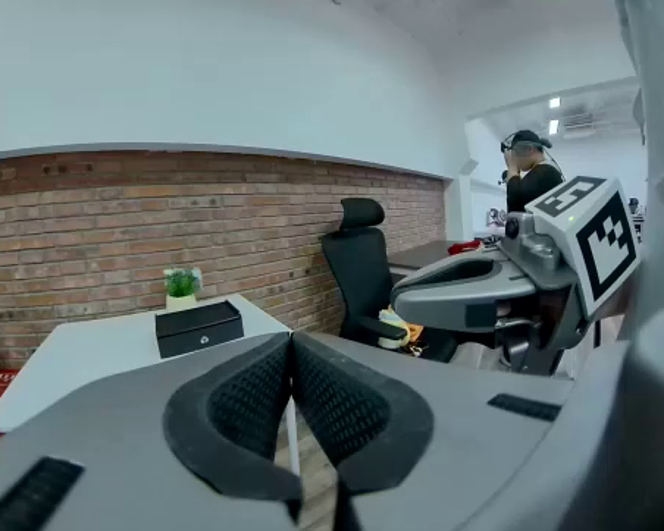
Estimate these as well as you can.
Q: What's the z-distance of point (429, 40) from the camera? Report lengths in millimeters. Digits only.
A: 2144
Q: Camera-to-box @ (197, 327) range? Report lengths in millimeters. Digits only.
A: 560
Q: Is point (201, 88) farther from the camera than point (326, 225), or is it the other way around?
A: point (326, 225)
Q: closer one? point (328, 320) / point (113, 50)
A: point (113, 50)
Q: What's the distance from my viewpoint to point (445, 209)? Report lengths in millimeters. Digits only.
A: 2646
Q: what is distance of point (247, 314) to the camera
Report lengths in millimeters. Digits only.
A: 836
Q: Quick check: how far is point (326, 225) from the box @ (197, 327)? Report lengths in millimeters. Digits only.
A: 1014
